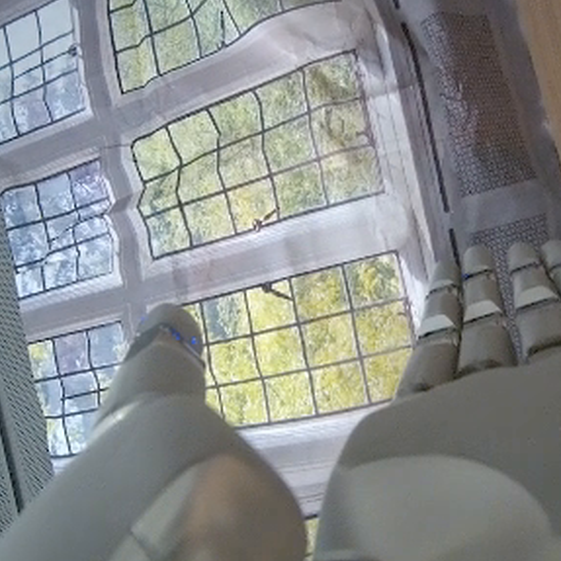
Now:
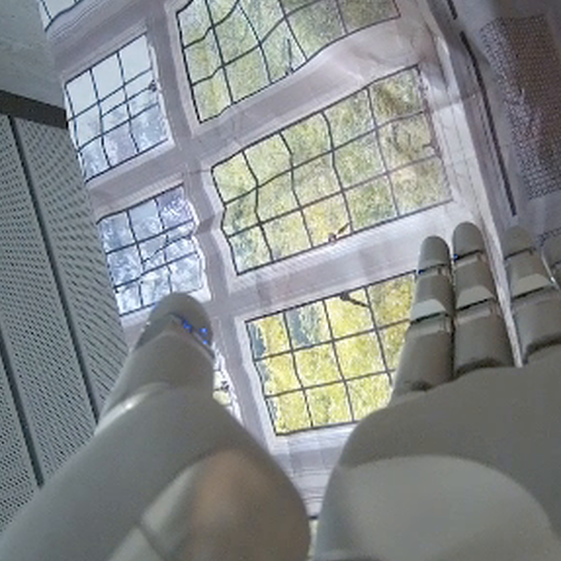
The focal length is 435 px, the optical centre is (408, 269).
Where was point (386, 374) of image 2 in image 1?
[306, 372]
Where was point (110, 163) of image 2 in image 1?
[19, 130]
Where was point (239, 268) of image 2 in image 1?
[155, 253]
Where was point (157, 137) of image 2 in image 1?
[73, 106]
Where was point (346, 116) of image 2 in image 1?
[279, 97]
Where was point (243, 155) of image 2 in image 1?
[167, 131]
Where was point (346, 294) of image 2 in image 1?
[269, 285]
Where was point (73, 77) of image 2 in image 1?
out of view
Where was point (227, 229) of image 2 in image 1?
[144, 210]
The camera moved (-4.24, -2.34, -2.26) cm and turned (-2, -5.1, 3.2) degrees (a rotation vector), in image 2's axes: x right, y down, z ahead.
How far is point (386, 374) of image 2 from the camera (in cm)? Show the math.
In image 1: (306, 372)
Lens distortion: small, but non-square pixels can throw off triangulation
Estimated depth ≈ 57.9 cm
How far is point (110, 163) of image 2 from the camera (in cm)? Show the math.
In image 1: (19, 130)
Lens distortion: small, but non-square pixels can throw off triangulation
Estimated depth ≈ 73.0 cm
